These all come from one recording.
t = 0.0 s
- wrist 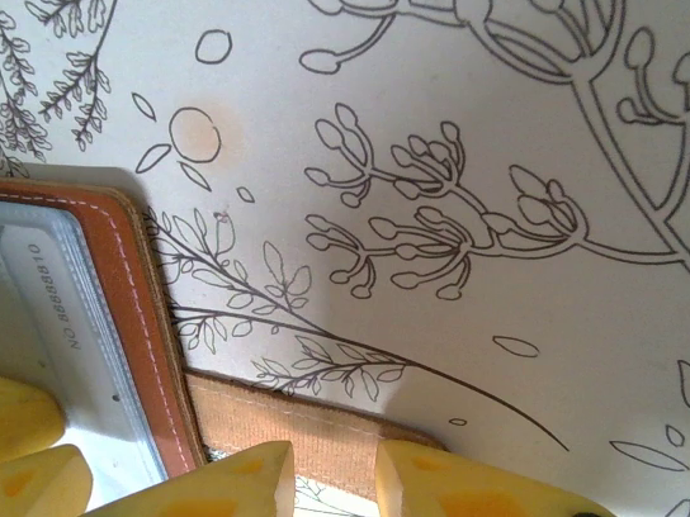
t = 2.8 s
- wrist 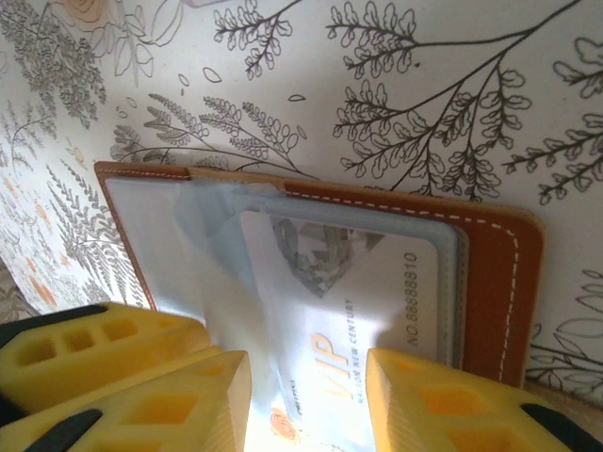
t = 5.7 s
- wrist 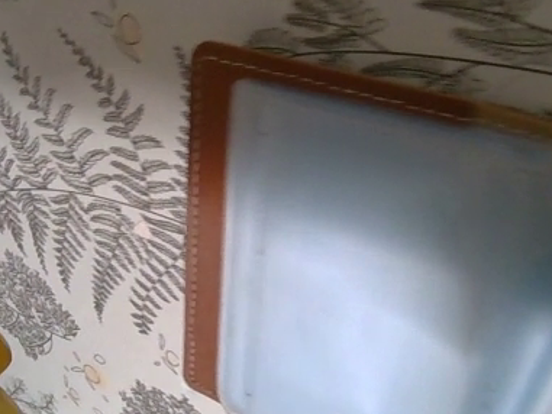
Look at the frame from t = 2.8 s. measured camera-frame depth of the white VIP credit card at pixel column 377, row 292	8.6 cm
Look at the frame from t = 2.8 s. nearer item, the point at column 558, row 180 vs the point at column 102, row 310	The point at column 558, row 180
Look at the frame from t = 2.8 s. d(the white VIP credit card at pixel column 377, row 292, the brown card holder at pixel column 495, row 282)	2.5 cm
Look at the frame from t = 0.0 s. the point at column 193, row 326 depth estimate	9.7 cm
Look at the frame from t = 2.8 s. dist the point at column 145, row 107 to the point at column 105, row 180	5.2 cm
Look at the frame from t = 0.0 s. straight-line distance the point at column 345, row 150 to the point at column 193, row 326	5.0 cm
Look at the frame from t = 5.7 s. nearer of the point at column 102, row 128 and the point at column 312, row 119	The point at column 312, row 119
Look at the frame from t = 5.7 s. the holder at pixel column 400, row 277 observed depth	11.3 cm
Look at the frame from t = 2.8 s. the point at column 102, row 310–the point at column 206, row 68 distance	9.3 cm
